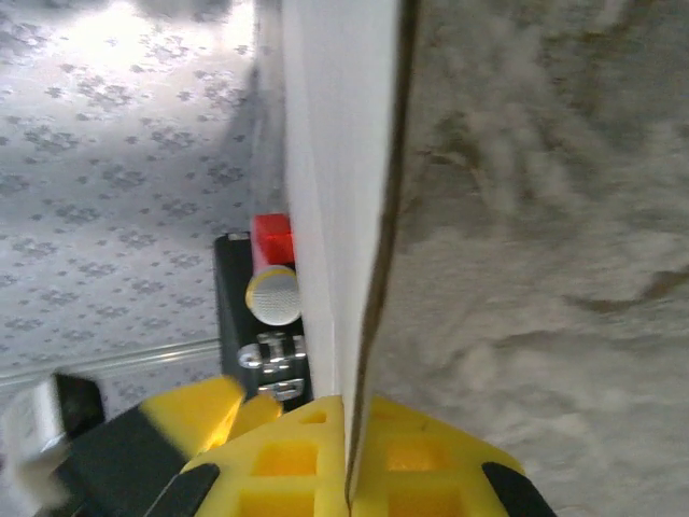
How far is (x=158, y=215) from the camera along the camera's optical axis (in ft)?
1.990

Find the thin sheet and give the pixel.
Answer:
(339, 183)

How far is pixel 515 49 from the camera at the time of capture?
0.130 metres

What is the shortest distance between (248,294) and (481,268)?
0.258m

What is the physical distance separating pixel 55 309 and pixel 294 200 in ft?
1.785

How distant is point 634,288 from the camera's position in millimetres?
104

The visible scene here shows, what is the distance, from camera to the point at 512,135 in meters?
0.136

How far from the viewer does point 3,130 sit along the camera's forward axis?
45.4 centimetres

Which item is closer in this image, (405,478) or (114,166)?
(405,478)

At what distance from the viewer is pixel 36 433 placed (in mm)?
210

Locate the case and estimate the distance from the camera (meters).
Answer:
(248,323), 0.387 meters

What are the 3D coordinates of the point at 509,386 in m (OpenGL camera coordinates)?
(0.059, -0.046, -0.151)

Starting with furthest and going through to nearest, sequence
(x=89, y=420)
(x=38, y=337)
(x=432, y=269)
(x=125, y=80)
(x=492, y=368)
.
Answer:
1. (x=38, y=337)
2. (x=125, y=80)
3. (x=89, y=420)
4. (x=432, y=269)
5. (x=492, y=368)

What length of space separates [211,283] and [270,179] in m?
0.350

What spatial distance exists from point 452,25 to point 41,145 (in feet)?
1.667

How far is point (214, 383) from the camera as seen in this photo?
0.201m

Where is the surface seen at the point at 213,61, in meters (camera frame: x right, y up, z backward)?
(-0.148, 0.221, -0.468)

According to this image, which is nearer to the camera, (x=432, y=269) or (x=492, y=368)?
(x=492, y=368)

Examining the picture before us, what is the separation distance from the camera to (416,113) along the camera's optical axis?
7.33 inches
